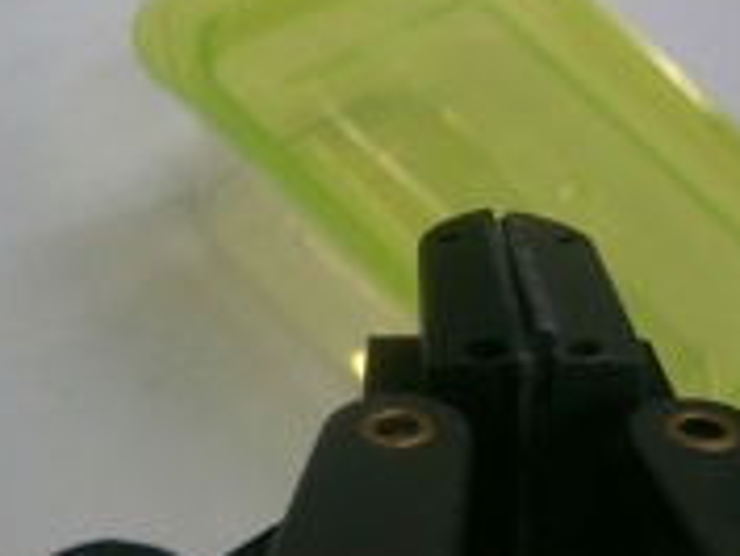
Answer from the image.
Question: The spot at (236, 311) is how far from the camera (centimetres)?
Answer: Estimated at 19.8 cm.

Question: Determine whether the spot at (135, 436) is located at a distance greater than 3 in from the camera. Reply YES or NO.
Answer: YES

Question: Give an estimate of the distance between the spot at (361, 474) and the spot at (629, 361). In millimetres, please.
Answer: roughly 28 mm

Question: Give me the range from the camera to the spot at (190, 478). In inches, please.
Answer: Depth: 6.8 in.

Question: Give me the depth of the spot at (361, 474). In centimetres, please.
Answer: The camera is 7.1 cm from the spot at (361, 474).

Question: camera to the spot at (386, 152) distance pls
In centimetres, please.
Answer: Maybe 22.4 cm.

